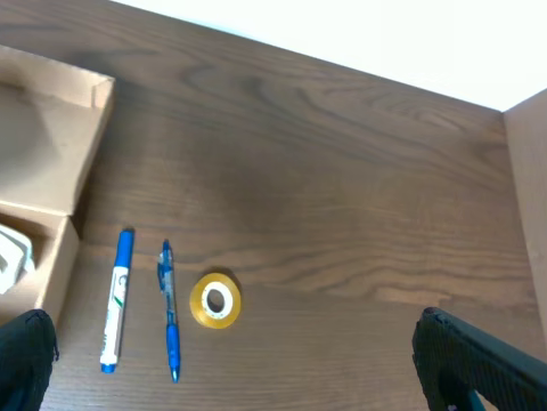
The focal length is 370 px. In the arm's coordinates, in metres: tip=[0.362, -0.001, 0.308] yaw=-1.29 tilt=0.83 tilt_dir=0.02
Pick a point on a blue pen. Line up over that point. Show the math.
Blue pen: at (124, 252)
Spot straight below the gripper: (151, 342)
Gap right in the image ≈ -0.036 m
Gap up in the image ≈ 0.089 m
Image right, in the arm's axes = (cos(yaw), sin(yaw)) = (cos(-1.29), sin(-1.29)) = (0.277, -0.961)
Image up, in the arm's axes = (-sin(yaw), cos(yaw)) = (0.961, 0.277)
Move = gap right × image right + gap up × image up = -0.036 × (0.277, -0.961) + 0.089 × (0.961, 0.277) = (0.076, 0.059) m
Goal = tip + move = (0.362, -0.001) + (0.076, 0.059) = (0.438, 0.058) m
Length of the move = √(0.076² + 0.059²) = 0.096 m
Lined up to begin with (within 0.02 m)? 0.096 ≥ 0.02, so no
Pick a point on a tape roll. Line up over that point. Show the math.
Tape roll: at (215, 319)
Spot straight below the gripper: (151, 342)
Gap right in the image ≈ 0.064 m
Gap up in the image ≈ 0.025 m
Image right, in the arm's axes = (cos(yaw), sin(yaw)) = (cos(-1.29), sin(-1.29)) = (0.277, -0.961)
Image up, in the arm's axes = (-sin(yaw), cos(yaw)) = (0.961, 0.277)
Move = gap right × image right + gap up × image up = 0.064 × (0.277, -0.961) + 0.025 × (0.961, 0.277) = (0.042, -0.055) m
Goal = tip + move = (0.362, -0.001) + (0.042, -0.055) = (0.404, -0.056) m
Length of the move = √(0.042² + (-0.055)²) = 0.069 m
Lined up to begin with (within 0.02 m)? 0.069 ≥ 0.02, so no
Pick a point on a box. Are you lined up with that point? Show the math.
Box: at (25, 133)
Spot straight below the gripper: (151, 342)
Gap right in the image ≈ -0.136 m
Gap up in the image ≈ 0.183 m
Image right, in the arm's axes = (cos(yaw), sin(yaw)) = (cos(-1.29), sin(-1.29)) = (0.277, -0.961)
Image up, in the arm's axes = (-sin(yaw), cos(yaw)) = (0.961, 0.277)
Move = gap right × image right + gap up × image up = -0.136 × (0.277, -0.961) + 0.183 × (0.961, 0.277) = (0.138, 0.181) m
Goal = tip + move = (0.362, -0.001) + (0.138, 0.181) = (0.500, 0.180) m
Length of the move = √(0.138² + 0.181²) = 0.228 m
Lined up (within 0.02 m)? 0.228 ≥ 0.02, so no
